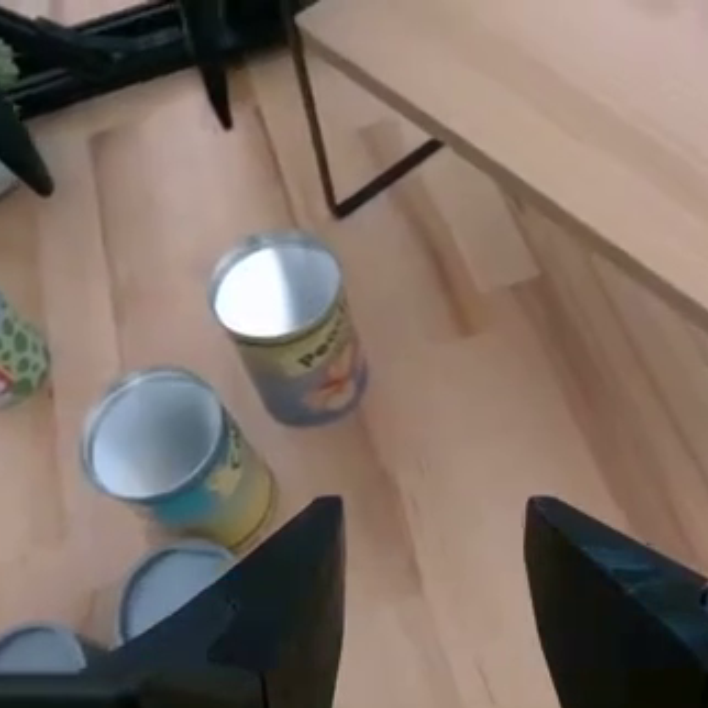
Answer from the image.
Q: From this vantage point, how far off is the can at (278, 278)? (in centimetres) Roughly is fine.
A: That's 36cm.
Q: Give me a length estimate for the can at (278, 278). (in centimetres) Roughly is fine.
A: Around 11cm, longest side.
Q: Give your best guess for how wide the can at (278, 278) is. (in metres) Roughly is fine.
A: Just about 0.06m.
